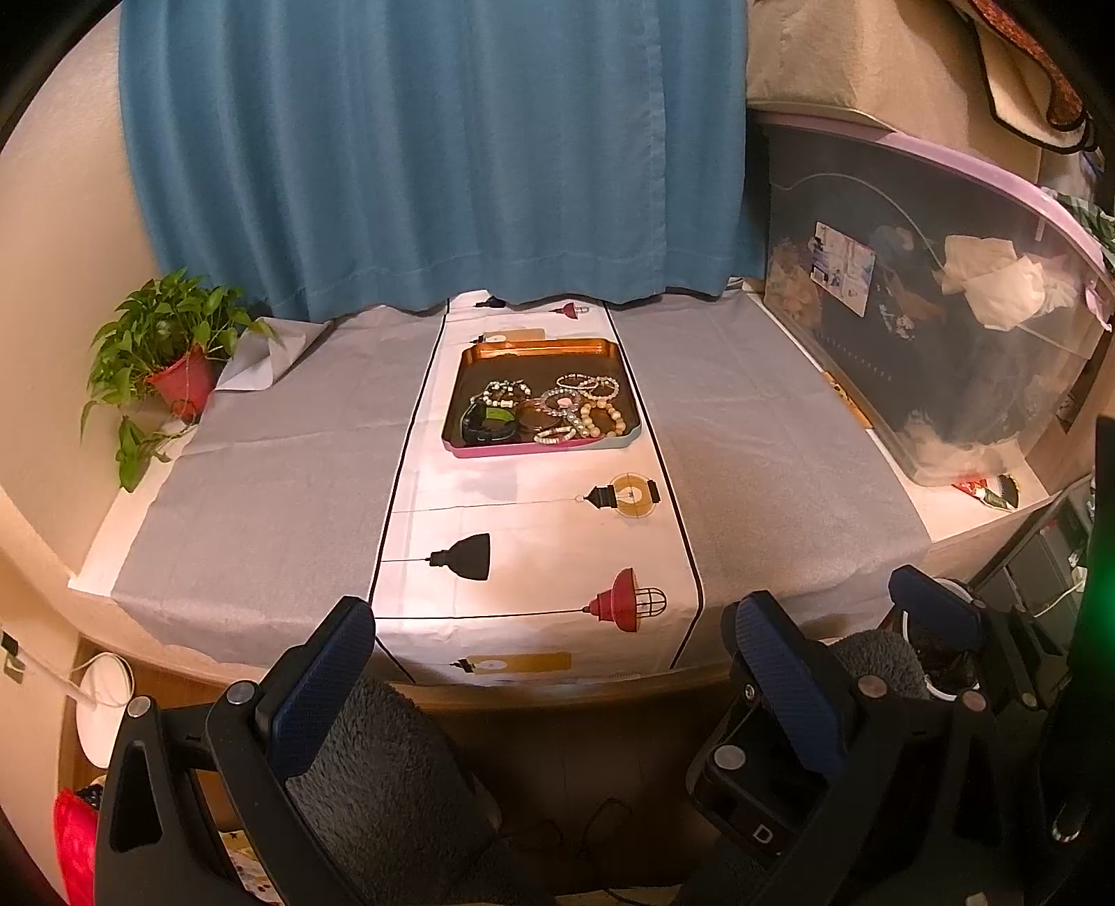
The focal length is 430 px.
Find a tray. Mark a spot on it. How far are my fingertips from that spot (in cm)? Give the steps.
Where the fingertips would meet: at (553, 585), depth ~ 13.1 cm
Tray: at (536, 363), depth ~ 67.8 cm
Forward = object depth - fingertip depth = 67.8 - 13.1 = 54.7 cm
Right of the fingertips ~ -2.9 cm
Down from the fingertips ~ -21.2 cm
Distance = sqrt(forward**2 + right**2 + down**2) = sqrt(54.7**2 + (-2.9)**2 + (-21.2)**2) = 58.7 cm
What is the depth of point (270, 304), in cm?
72.1
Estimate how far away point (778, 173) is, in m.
0.59
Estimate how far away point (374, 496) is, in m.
0.49
